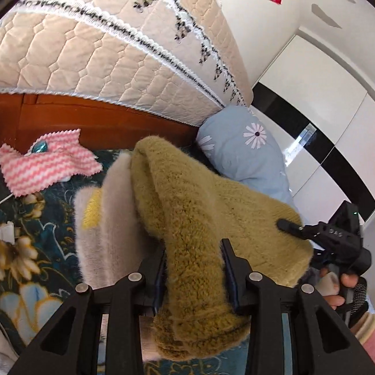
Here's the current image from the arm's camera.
Let me know the depth of the point at (x=127, y=238).
=> 11.8 cm
how far away is the olive-green fuzzy sweater located at (x=194, y=208) from the camera in this shot
=> 11.7 cm
Could you check if the light blue flowered pillow located at (x=245, y=147) is closer to the camera than 37 cm? True or false?
=> false
how far between the pink-white zigzag cloth located at (x=47, y=165) and the light blue flowered pillow located at (x=245, y=147)
=> 72.7 cm
